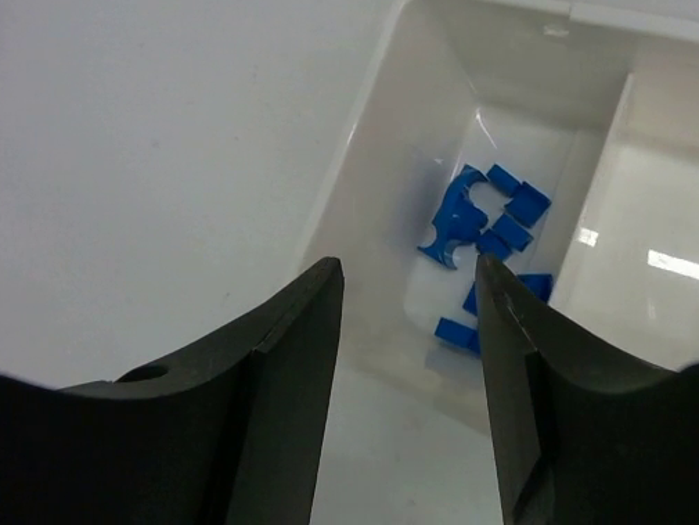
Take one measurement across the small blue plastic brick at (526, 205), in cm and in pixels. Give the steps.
Real size ≈ 1.6 cm
Endpoints: (517, 219), (537, 191)
Apparent size = sqrt((537 - 517)^2 + (219 - 191)^2) = 34 px
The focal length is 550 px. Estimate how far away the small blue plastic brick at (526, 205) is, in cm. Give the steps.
Depth = focal length * real size / apparent size = 550 * 1.6 / 34 = 25.9 cm
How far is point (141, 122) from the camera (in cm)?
35.9
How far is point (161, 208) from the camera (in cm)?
33.9
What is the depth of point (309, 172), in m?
0.31
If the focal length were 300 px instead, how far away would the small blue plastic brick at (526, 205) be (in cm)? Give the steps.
Depth = focal length * real size / apparent size = 300 * 1.6 / 34 = 14.1 cm
